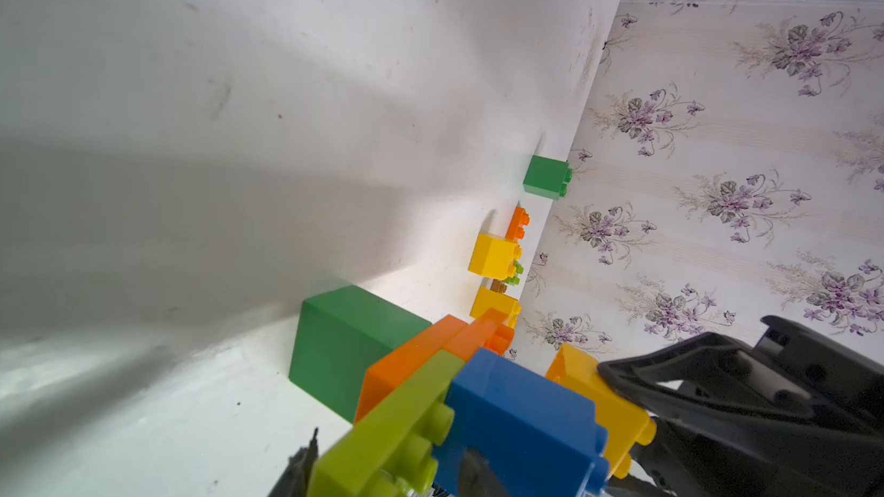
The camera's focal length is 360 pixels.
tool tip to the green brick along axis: 3.6 cm
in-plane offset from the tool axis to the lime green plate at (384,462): 0.1 cm to the left, 2.4 cm up
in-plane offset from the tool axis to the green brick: 1.6 cm to the left, 0.7 cm up
